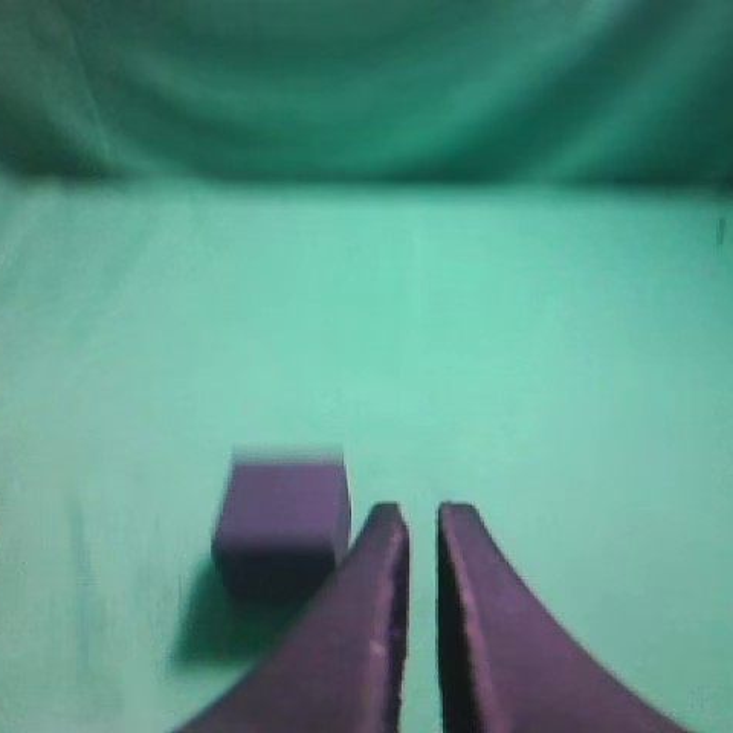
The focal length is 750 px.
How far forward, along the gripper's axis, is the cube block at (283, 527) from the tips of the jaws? 0.171 metres.
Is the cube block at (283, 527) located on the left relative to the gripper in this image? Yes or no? yes
